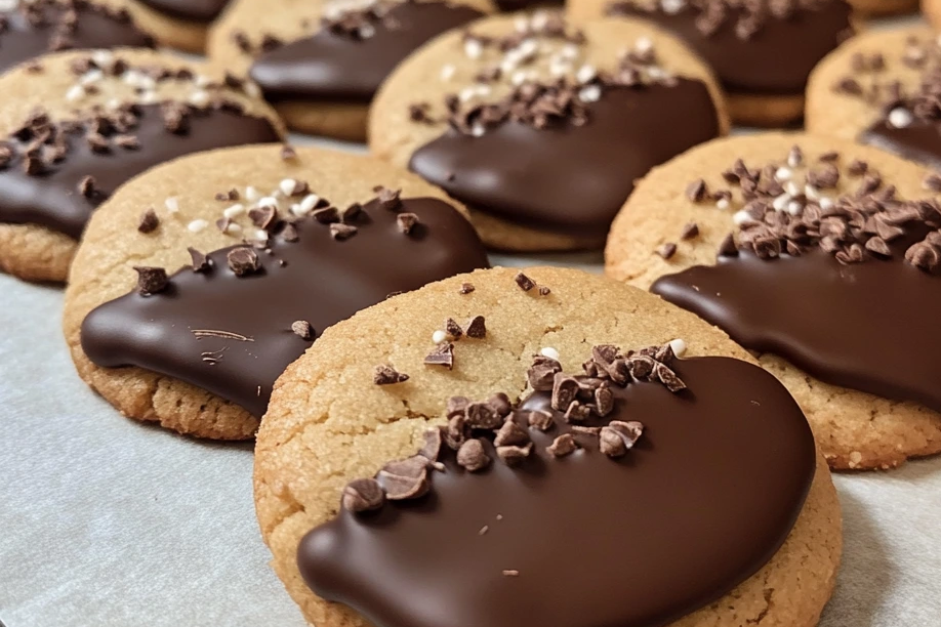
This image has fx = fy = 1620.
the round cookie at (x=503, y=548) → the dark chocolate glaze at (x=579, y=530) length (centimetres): 0.9
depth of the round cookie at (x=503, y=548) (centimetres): 17.9
